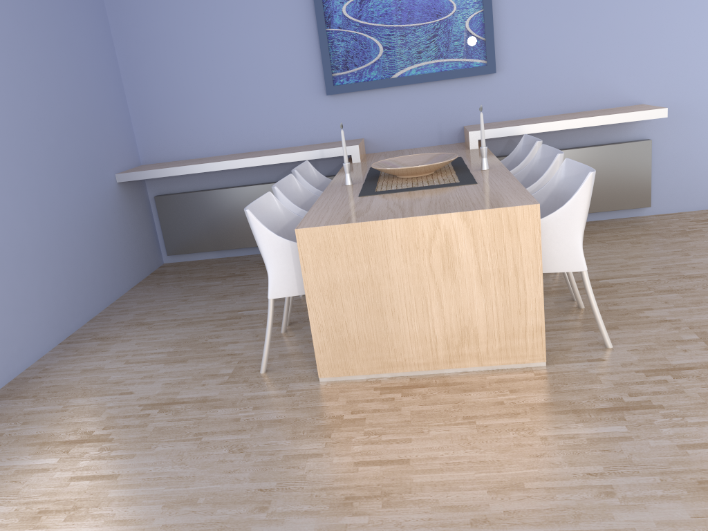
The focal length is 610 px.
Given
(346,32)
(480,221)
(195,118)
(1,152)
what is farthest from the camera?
(195,118)

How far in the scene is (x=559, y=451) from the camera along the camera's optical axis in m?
2.08

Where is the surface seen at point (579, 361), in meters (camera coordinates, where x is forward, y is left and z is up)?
(2.66, -0.97, -0.41)

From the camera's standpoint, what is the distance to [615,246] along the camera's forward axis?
161 inches

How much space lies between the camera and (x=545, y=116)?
454cm

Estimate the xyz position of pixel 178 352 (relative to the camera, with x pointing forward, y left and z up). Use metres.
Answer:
(3.32, 0.95, -0.47)

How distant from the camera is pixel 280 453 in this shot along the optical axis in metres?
2.28

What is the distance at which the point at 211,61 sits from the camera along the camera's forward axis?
15.3ft

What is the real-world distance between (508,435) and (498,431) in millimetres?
45

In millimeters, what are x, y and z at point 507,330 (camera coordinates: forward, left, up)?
(2620, -654, -279)

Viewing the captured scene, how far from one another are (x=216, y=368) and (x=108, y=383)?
54cm

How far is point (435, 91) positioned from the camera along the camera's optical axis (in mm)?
4589

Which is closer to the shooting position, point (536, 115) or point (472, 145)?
point (472, 145)

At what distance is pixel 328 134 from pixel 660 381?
311 centimetres

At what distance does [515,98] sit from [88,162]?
10.1 ft

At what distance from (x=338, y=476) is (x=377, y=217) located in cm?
105

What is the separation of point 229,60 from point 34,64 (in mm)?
1418

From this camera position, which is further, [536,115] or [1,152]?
[536,115]

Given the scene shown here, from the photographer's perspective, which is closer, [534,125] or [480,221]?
[480,221]

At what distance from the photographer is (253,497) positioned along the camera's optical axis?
2.05m

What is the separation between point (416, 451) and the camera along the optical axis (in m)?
2.18

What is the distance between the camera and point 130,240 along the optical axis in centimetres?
467

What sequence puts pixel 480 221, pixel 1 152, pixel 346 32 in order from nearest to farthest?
pixel 480 221 < pixel 1 152 < pixel 346 32
